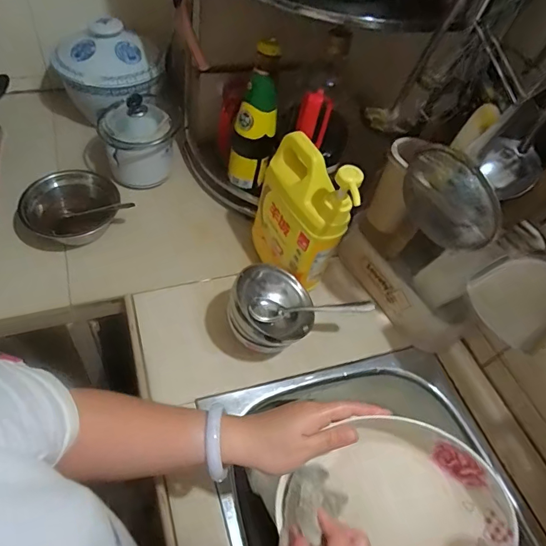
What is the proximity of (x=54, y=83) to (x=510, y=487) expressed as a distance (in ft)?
3.763

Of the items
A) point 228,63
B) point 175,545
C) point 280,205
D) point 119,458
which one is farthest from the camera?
point 228,63

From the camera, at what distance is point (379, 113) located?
61.6cm

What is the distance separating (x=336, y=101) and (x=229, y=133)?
261 mm

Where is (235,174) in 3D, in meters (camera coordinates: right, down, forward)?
(-0.069, -0.174, 0.736)

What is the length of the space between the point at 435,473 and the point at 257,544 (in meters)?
0.268

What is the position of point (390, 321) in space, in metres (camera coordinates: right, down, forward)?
(0.179, 0.075, 0.679)

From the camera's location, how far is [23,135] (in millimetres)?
933

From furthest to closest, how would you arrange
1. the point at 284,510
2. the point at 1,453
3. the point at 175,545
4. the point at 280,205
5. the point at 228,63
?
the point at 228,63 → the point at 280,205 → the point at 175,545 → the point at 284,510 → the point at 1,453

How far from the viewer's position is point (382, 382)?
63.1cm

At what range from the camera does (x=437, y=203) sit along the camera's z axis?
537 millimetres

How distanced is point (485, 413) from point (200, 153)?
0.690 m

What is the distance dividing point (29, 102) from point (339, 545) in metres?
1.051

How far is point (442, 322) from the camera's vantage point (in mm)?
633

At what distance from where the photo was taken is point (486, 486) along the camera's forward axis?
400 mm

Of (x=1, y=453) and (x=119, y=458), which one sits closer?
(x=1, y=453)

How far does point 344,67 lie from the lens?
0.614m

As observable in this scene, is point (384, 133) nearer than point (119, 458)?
No

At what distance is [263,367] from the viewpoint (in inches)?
23.74

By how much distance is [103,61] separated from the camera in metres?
0.771

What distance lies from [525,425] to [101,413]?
21.57 inches

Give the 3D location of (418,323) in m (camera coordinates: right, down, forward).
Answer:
(0.213, 0.075, 0.654)

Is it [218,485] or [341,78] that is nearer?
[218,485]
